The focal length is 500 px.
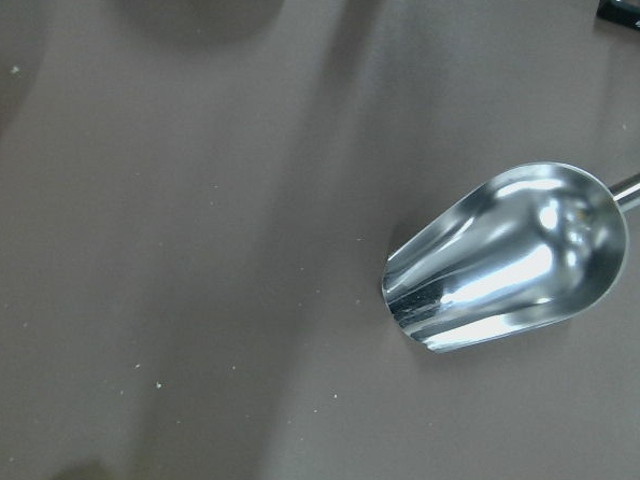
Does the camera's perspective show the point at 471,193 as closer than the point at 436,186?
Yes

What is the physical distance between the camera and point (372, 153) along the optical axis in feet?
1.146

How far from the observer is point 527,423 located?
328mm

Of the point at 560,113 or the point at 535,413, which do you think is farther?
the point at 560,113

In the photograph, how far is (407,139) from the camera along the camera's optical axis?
1.150 ft

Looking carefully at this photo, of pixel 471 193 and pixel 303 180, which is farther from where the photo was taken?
pixel 303 180

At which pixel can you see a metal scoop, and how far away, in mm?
(507, 258), 319 mm

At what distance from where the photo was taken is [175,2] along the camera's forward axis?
362 millimetres

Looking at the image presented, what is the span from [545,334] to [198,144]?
271 millimetres

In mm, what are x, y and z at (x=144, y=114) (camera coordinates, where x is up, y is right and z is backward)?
(89, -124, -351)

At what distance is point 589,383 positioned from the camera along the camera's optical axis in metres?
0.331

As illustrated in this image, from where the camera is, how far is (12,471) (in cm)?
32.2

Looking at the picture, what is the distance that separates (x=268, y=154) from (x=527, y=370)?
0.750 ft

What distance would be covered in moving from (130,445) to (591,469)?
0.301 meters

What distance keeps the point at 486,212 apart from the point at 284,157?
0.141 meters

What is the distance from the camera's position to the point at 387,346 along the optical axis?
1.094 ft

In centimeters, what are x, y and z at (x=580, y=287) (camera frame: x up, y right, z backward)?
(-3.0, 16.2, -31.1)

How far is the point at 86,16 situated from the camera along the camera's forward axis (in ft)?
1.181
